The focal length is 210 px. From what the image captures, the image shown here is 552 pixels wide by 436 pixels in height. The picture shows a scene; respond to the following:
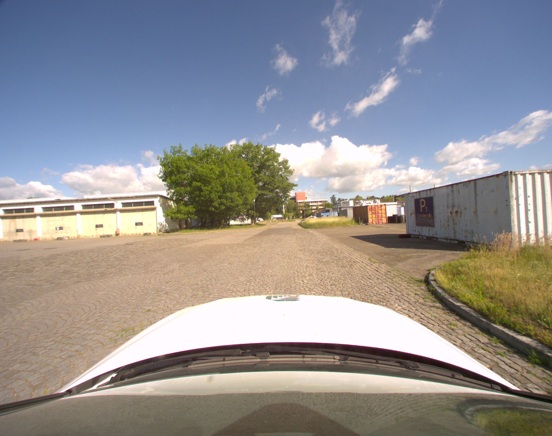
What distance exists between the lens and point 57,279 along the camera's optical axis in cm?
632

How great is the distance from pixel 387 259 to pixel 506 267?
2.96 metres

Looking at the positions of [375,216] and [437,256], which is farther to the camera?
[375,216]

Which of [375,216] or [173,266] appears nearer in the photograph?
[173,266]

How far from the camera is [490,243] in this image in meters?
4.51

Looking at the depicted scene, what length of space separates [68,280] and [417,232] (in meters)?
15.1

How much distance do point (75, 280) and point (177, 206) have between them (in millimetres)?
25337

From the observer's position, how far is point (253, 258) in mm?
8163

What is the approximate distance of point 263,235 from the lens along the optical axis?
18999 mm

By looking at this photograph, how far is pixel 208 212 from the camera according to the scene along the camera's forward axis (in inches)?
1294

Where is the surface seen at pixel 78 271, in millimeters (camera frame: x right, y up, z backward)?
(-7137, -1903, -7316)

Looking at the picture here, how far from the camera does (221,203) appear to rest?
29.9 meters

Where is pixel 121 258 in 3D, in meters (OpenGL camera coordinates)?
(-7.55, -1.95, -9.83)

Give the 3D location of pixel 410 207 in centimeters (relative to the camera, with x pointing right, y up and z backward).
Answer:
(768, 51, -1212)

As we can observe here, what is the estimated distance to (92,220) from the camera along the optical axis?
30.2 metres

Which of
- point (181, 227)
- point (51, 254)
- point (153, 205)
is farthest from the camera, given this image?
point (181, 227)

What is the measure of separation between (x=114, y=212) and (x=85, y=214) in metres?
4.42

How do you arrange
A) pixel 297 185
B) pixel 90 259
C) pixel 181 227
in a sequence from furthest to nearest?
pixel 297 185 → pixel 181 227 → pixel 90 259

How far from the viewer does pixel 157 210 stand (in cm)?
2971

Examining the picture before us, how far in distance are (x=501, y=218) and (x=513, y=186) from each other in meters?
1.04

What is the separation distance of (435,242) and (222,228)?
95.6 feet

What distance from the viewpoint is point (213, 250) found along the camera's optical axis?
35.1ft

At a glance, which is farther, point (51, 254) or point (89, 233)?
point (89, 233)
